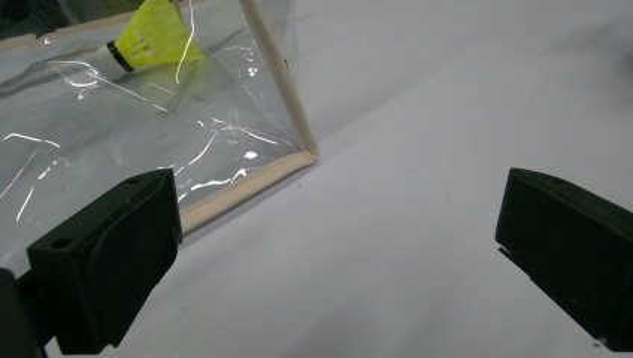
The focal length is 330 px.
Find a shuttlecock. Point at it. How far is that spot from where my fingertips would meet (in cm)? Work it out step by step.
Where the fingertips would meet: at (344, 200), depth ≈ 11.4 cm
Shuttlecock: at (154, 42), depth ≈ 27.0 cm
Forward = object depth - fingertip depth = 27.0 - 11.4 = 15.6 cm
Right of the fingertips ≈ -14.6 cm
Down from the fingertips ≈ -12.2 cm
Total distance = √(forward² + right² + down²) = √(15.6² + (-14.6)² + (-12.2)²) = 24.6 cm
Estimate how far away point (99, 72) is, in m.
0.270
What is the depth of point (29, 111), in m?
0.241
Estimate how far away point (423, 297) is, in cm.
14.3
